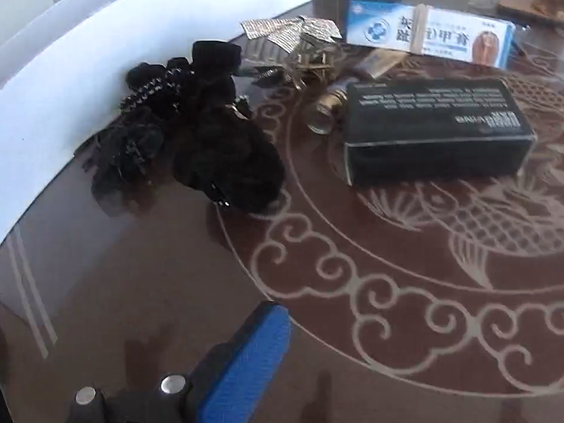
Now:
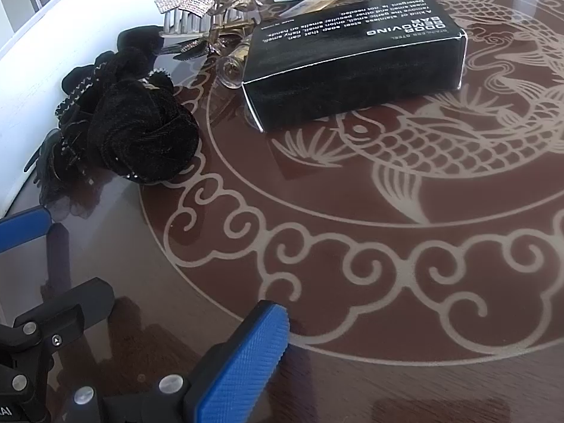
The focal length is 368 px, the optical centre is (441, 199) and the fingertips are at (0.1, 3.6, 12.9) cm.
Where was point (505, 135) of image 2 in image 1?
[552, 223]
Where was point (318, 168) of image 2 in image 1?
[402, 229]
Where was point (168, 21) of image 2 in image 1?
[251, 46]
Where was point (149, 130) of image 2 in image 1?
[246, 165]
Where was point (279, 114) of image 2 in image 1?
[368, 173]
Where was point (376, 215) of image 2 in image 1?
[452, 277]
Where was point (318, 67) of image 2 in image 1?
[417, 145]
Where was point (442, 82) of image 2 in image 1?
[507, 168]
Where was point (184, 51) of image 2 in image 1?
[262, 78]
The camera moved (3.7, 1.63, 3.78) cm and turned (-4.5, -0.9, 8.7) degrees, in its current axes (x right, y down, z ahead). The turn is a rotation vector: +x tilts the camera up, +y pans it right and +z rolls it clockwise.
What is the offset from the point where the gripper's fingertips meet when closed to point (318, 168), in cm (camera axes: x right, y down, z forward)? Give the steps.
In image 1: (402, 229)
Lens distortion: small
With the camera's turn undone = (402, 229) rotated by (4.5, 0.9, -8.7) degrees = (411, 205)
Disparity in x = 411 - 318 = 93 px
Pixels from centre = 411 - 441 = -30 px
Depth = (focal length * move right - pixels from centre * move ahead) / disparity = (368 * 3.7 - (-30) * 3.78) / 93 = (1361.6 - (-113.4)) / 93 = 1475 / 93 = 15.9 cm
Right of the camera ≈ -5.5 cm
Down from the camera ≈ -1.4 cm
Offset = (right, down, depth) - fingertips = (-5.5, -1.4, 15.9) - (0.1, 3.6, 12.9) = (-5.6, -5.0, 3.0) cm
Between the fingers? no
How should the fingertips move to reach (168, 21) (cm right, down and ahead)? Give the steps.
In image 1: (251, 46)
Lens distortion: too large to triangulate
Estimated depth ≈ 17.3 cm
Right of the camera ≈ -18.2 cm
Down from the camera ≈ -11.9 cm
Offset = (right, down, depth) - fingertips = (-18.2, -11.9, 17.3) - (0.1, 3.6, 12.9) = (-18.3, -15.5, 4.4) cm
Between the fingers? no
